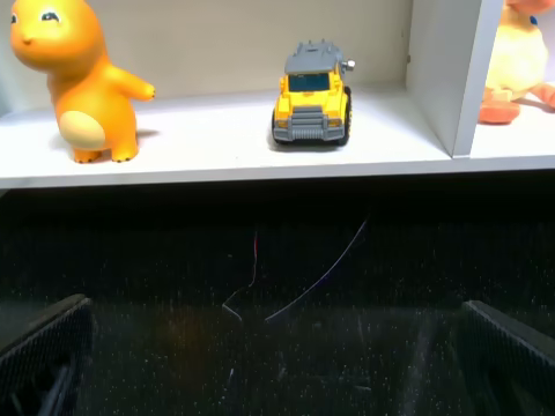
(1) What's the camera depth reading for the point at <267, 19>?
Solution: Roughly 41.5 centimetres
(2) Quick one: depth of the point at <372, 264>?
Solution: Roughly 33.7 centimetres
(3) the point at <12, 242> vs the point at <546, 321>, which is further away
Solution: The point at <12, 242>
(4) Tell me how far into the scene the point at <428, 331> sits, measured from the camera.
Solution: Roughly 27.5 centimetres
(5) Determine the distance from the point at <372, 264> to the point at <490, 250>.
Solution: Roughly 10.5 centimetres
